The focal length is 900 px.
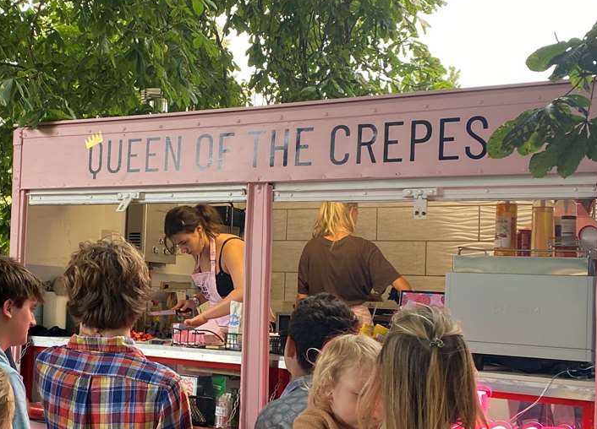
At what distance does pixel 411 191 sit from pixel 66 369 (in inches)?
75.8

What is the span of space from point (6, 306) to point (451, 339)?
5.05 feet

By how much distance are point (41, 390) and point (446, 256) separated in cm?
475

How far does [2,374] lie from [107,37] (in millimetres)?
5671

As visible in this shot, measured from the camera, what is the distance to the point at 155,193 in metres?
4.65

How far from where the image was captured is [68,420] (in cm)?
256

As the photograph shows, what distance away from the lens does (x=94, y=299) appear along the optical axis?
102 inches

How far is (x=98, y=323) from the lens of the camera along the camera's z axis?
260 centimetres

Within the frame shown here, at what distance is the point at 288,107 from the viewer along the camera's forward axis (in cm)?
429

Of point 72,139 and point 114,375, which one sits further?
point 72,139

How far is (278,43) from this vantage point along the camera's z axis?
337 inches

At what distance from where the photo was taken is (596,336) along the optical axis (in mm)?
3644

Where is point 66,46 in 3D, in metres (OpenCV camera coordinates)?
(-2.18, -1.59, 8.42)

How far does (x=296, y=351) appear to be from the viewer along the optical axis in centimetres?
321

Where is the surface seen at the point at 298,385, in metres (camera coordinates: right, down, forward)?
(0.00, 0.58, 3.08)

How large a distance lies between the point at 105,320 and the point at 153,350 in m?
2.24

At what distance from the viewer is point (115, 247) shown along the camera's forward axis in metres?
2.67

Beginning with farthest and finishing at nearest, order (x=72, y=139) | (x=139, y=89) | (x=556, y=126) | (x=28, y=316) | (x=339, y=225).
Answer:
(x=139, y=89) > (x=339, y=225) > (x=72, y=139) > (x=28, y=316) > (x=556, y=126)

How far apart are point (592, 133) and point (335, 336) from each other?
1.14 meters

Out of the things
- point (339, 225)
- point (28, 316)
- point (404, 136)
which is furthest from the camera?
point (339, 225)

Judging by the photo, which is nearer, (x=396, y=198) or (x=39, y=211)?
(x=396, y=198)

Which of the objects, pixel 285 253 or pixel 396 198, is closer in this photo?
pixel 396 198

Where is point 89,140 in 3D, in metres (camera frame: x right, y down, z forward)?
(-1.14, -0.41, 4.86)
